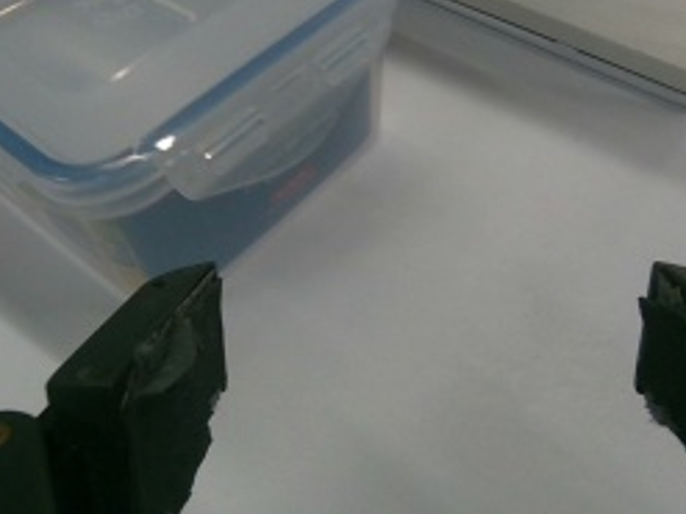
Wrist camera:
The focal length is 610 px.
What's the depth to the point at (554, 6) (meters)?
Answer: ~0.25 meters
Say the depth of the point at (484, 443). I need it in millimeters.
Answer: ~166 millimeters
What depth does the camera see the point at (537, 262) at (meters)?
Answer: ~0.20 meters
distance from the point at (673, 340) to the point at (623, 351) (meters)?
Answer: ~0.10 meters
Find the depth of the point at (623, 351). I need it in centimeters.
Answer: ~18 centimeters
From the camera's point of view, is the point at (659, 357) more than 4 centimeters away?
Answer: Yes
